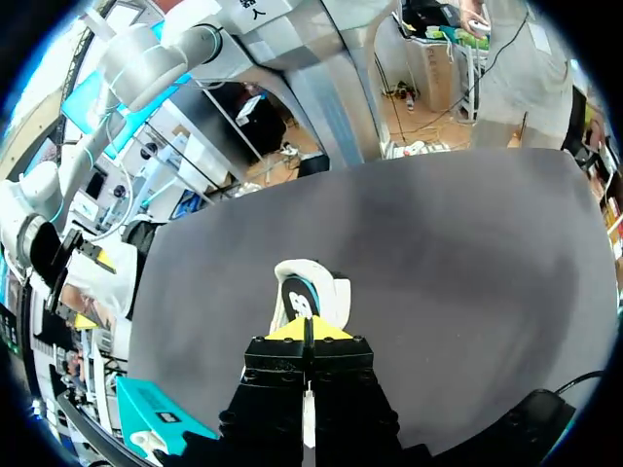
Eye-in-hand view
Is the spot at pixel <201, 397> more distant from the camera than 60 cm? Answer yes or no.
No.
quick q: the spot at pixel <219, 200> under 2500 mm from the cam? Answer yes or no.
Yes.
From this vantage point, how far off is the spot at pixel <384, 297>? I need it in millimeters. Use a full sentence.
From the lens, the spot at pixel <384, 297> is about 294 mm away.
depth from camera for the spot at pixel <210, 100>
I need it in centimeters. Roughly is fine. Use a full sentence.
The spot at pixel <210, 100> is at a depth of 141 cm.
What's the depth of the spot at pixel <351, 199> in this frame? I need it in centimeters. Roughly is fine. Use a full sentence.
From the lens, the spot at pixel <351, 199> is about 40 cm away.
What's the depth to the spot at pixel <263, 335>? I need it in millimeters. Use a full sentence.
From the viewpoint of this photo, the spot at pixel <263, 335> is 348 mm away.
